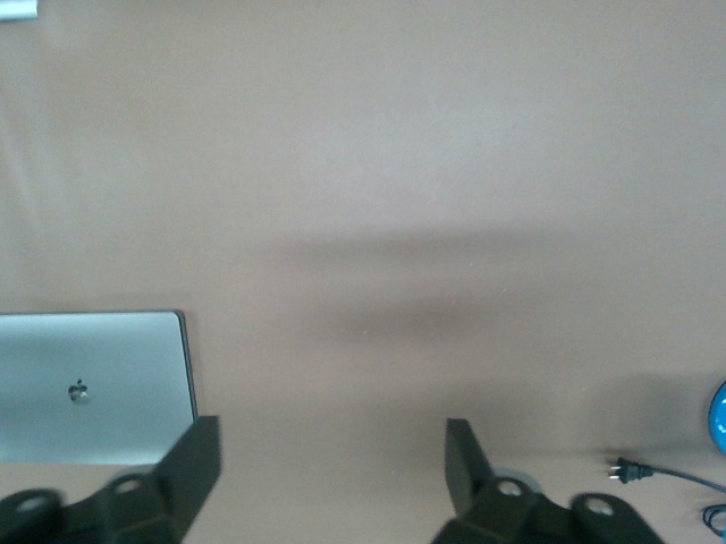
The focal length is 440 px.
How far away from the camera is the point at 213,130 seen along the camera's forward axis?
502 millimetres

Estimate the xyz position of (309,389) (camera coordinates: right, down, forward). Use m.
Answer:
(-0.071, 0.145, 0.552)

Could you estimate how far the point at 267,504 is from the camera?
1.933 ft

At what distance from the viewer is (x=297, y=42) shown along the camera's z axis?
0.476 meters

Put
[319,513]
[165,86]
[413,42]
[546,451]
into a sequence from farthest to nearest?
[319,513] > [546,451] > [165,86] > [413,42]

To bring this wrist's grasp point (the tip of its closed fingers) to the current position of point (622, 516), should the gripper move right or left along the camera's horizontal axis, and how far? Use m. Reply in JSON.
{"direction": "right", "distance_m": 0.068}

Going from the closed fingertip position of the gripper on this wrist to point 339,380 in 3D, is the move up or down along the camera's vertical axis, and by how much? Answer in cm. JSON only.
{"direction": "down", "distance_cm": 7.3}

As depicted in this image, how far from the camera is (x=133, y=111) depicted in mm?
507

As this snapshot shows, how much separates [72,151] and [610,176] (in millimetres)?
622

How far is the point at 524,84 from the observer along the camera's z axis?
1.520ft

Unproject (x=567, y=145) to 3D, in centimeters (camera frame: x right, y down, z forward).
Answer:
(21.8, -13.8, 47.0)

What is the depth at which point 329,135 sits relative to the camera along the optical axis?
1.613ft

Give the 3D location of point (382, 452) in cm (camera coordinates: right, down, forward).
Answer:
(2.2, 22.9, 55.9)

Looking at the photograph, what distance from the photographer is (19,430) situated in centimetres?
59.5

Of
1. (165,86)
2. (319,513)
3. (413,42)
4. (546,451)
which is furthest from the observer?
(319,513)

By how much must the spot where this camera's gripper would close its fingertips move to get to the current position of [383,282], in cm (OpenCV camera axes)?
(3.2, -4.9, 35.4)

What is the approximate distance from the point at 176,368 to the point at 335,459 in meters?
0.234

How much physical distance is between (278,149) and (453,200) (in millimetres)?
206

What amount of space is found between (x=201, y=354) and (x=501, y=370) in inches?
14.71

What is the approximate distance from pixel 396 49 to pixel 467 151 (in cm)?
13.3

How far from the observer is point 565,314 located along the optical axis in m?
0.505

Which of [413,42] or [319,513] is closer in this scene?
[413,42]

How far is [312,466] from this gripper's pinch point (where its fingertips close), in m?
0.455

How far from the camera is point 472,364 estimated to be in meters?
0.526

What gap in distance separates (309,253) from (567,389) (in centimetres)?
34.8

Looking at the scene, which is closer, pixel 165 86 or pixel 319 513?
pixel 165 86
